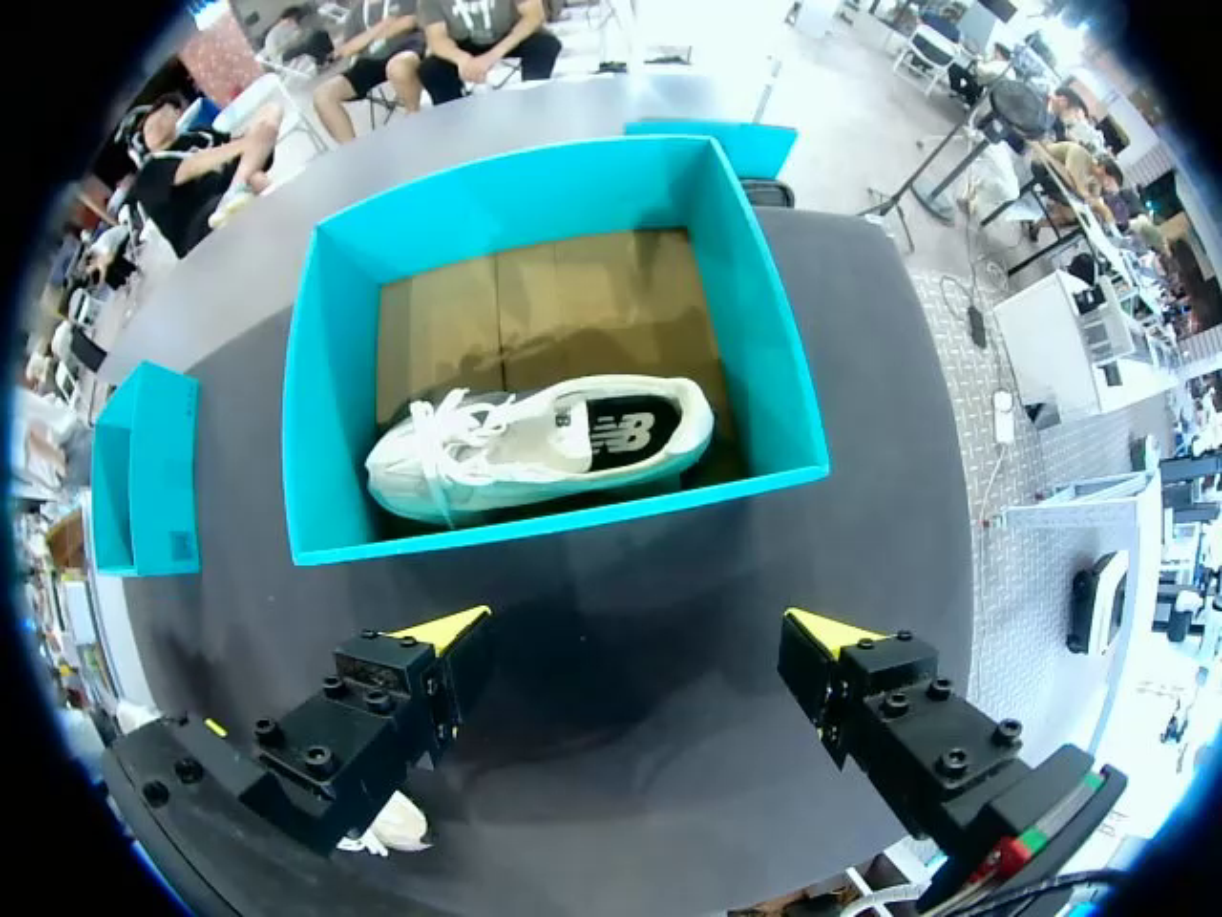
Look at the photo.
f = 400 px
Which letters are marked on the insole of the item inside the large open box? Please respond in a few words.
The letters "NB"
distance camera the white shoe at column 543, row 440
In mm, please. Number only.
262
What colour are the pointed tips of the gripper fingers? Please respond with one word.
Yellow
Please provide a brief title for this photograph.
Robotic Gripper Facing an Open Shoebox
open gripper how much for the white shoe at column 543, row 440, in mm? Number only.
75
